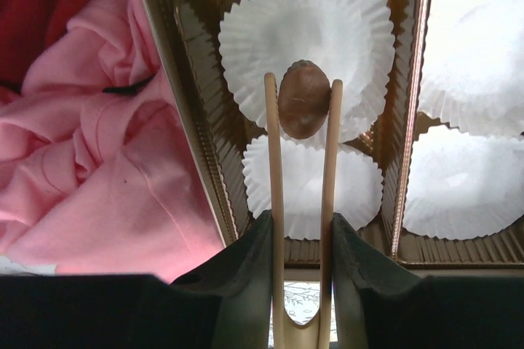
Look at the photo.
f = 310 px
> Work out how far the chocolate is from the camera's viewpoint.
The depth of the chocolate is 13.8 centimetres.
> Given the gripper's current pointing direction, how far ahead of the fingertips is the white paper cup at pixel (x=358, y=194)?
Ignoring sideways offset, the white paper cup at pixel (x=358, y=194) is ahead of the fingertips along the gripper's axis by 4.1 centimetres.
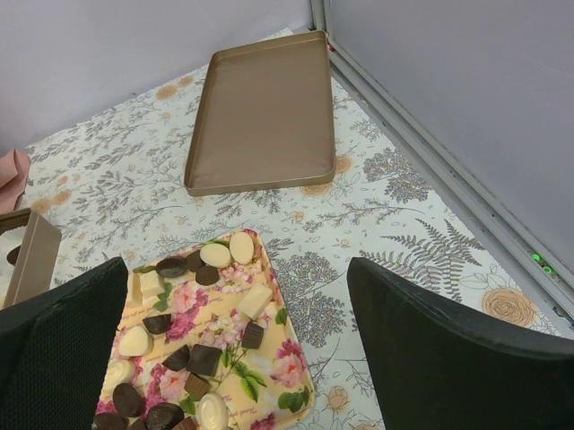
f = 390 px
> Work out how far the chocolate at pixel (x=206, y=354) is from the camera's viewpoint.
The depth of the chocolate at pixel (x=206, y=354) is 37.7 centimetres.
